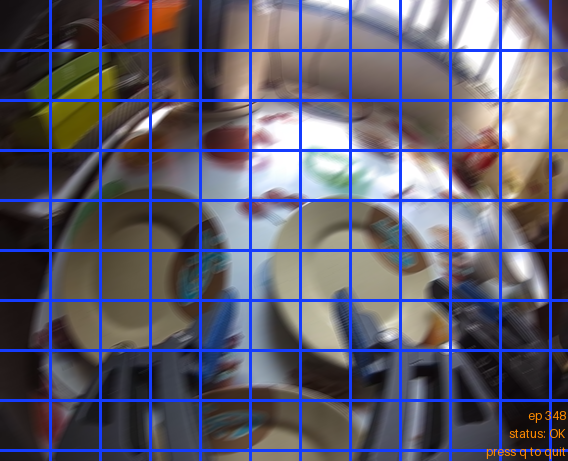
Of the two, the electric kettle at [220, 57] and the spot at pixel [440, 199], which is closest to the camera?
The electric kettle at [220, 57].
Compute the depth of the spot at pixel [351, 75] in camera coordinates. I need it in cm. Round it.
Approx. 41 centimetres.
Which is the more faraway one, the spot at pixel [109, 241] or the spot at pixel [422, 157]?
The spot at pixel [422, 157].
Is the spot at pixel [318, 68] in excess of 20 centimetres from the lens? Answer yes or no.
Yes.
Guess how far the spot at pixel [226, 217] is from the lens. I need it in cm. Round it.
Approx. 18 centimetres.
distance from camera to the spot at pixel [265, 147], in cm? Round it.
Approx. 24 centimetres.
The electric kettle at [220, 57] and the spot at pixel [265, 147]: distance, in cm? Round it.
Approx. 13 centimetres.
